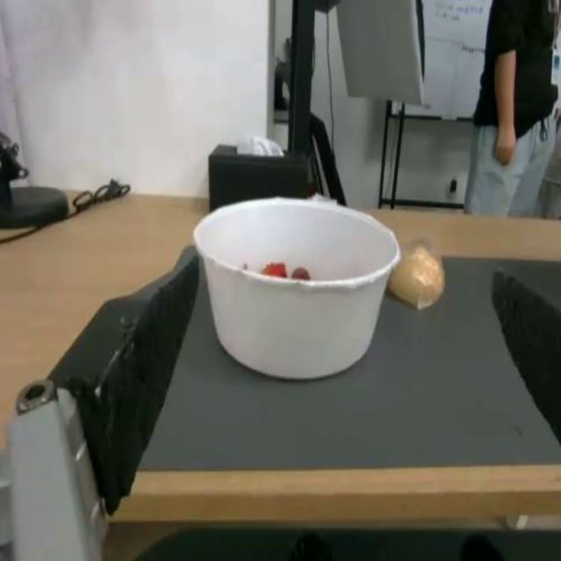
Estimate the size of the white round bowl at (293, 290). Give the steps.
Real span ≈ 21.9 cm
Edges: (288, 378), (299, 200)
Span in pixels = √((299 − 288)² + (378 − 200)²) = 178 px
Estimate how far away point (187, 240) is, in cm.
68.2
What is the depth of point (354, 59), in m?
1.962
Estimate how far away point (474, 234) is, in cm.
81.6
